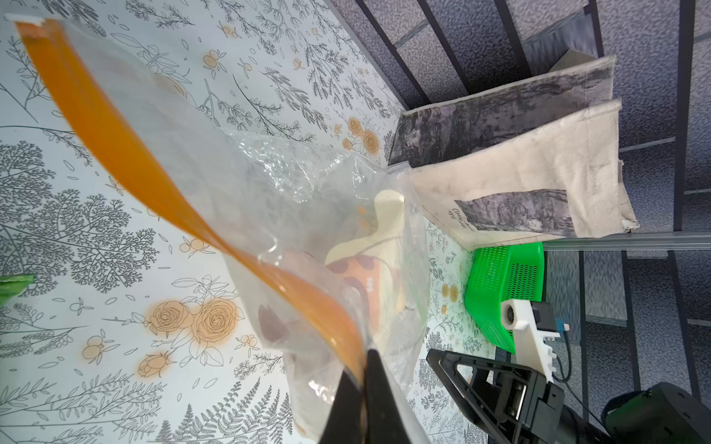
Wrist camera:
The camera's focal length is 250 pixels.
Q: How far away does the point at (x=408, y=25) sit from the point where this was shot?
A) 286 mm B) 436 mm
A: B
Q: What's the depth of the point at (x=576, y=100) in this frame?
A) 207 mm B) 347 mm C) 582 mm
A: B
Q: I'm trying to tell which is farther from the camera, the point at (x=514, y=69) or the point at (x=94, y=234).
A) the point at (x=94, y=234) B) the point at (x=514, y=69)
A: B
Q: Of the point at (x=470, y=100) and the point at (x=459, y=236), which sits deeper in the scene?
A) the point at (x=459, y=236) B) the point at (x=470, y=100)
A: A
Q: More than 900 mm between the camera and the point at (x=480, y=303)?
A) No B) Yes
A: A
